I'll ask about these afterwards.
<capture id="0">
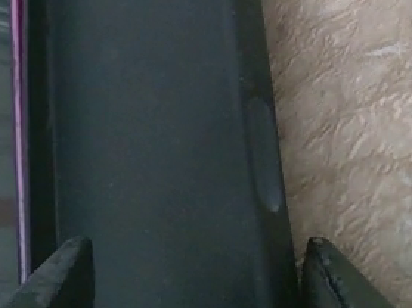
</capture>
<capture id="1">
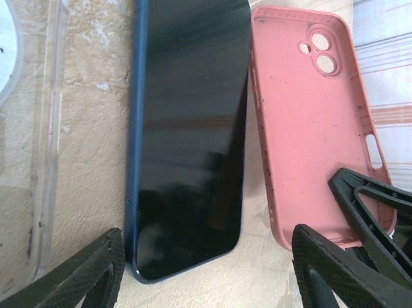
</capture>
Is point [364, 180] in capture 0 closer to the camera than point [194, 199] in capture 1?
Yes
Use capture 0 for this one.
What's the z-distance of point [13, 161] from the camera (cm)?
15.0 cm
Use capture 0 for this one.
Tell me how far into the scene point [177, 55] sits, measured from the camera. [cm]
12.3 cm
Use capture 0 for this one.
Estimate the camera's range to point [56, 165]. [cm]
14.7 cm
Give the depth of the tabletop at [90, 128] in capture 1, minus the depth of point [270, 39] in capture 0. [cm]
-2.3 cm
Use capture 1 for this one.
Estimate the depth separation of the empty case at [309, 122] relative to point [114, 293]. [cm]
7.3 cm
